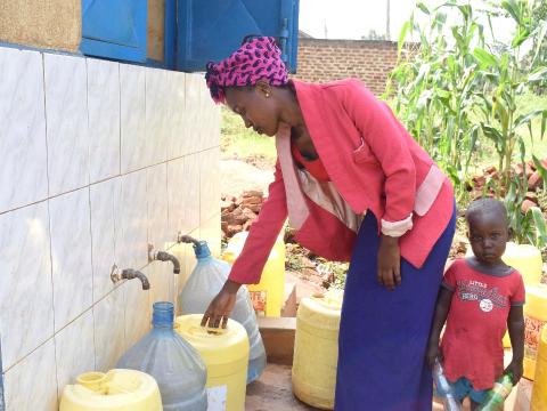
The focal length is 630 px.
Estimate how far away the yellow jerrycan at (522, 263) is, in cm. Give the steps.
Edges: (525, 244), (525, 285)
Actual span ≈ 20.7 cm
Span in pixels = 285 - 244 = 41 px
Distance from the camera = focal length × actual span / span in pixels = 630 × 20.7 / 41 = 318.1 cm
